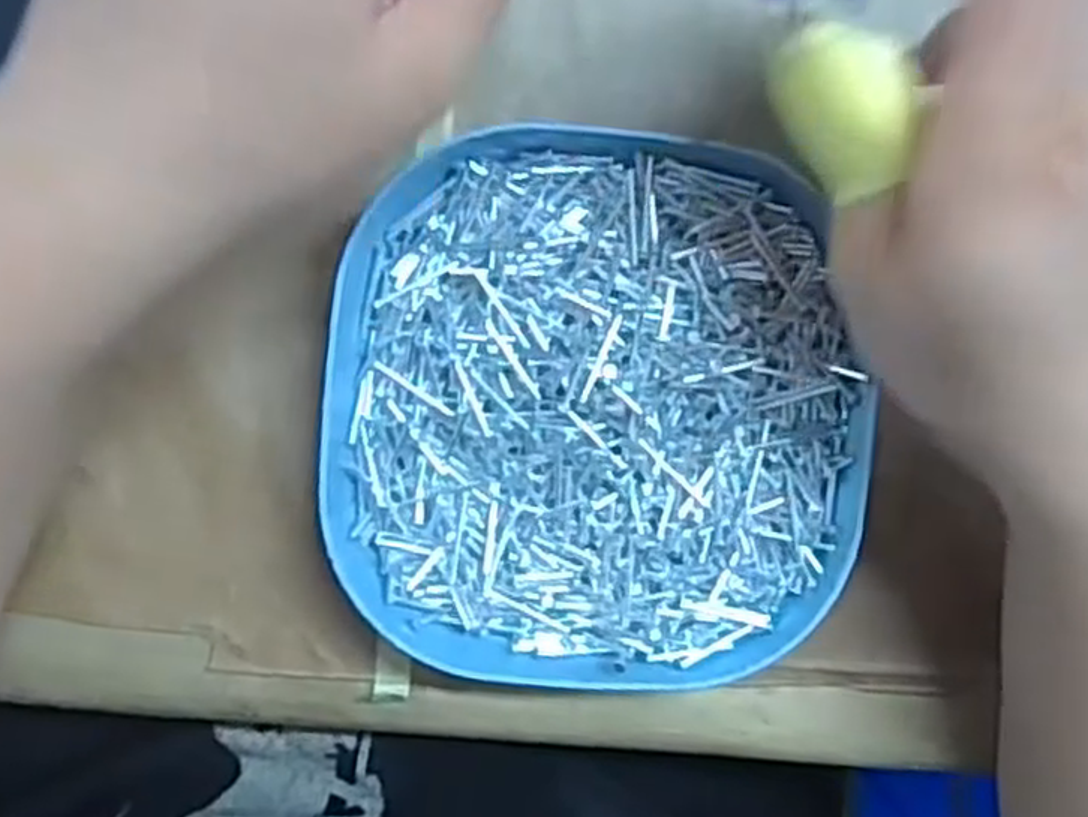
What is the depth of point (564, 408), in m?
0.28
